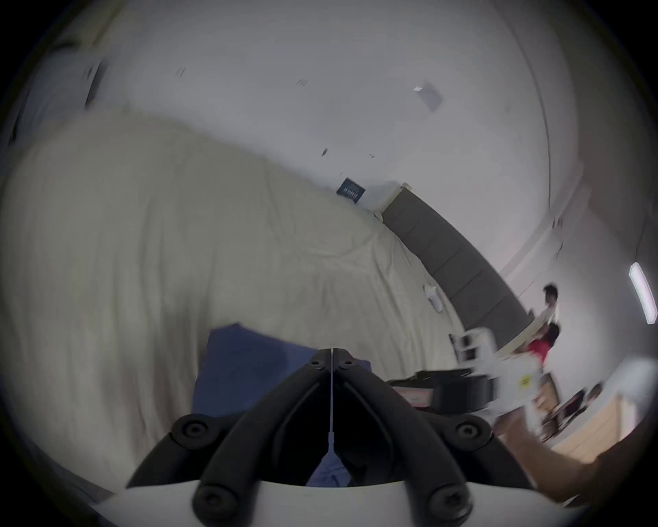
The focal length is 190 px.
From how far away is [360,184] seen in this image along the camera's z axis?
125.0 cm

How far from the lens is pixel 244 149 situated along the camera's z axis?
778 mm

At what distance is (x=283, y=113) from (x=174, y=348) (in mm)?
1116

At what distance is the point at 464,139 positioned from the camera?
1.117 m

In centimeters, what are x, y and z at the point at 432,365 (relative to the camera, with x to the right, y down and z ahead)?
(28.0, 27.4, 43.6)

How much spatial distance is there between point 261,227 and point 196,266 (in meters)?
0.180

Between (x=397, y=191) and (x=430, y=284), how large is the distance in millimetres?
759

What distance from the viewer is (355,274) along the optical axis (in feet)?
1.662

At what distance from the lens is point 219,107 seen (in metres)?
0.683

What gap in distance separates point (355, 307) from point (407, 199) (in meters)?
1.048

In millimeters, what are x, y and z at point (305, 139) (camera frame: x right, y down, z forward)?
(-137, -706, 956)

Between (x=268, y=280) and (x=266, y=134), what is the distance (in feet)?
3.154

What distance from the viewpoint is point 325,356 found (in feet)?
0.325

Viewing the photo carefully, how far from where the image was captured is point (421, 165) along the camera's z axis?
1241 mm

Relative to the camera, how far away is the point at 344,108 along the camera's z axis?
86.9cm

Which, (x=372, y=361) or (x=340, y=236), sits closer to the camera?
(x=372, y=361)

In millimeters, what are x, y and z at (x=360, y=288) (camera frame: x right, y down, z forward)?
(75, 60, 469)

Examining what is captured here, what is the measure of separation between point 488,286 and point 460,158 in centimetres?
121.8

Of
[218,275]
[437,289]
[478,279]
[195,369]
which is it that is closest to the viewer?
[195,369]

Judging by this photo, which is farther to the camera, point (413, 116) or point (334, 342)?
point (413, 116)

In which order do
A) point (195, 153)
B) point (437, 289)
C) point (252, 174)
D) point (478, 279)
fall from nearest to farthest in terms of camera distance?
1. point (195, 153)
2. point (252, 174)
3. point (478, 279)
4. point (437, 289)

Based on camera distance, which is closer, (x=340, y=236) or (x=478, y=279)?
(x=340, y=236)

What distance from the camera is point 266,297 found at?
27.7 centimetres
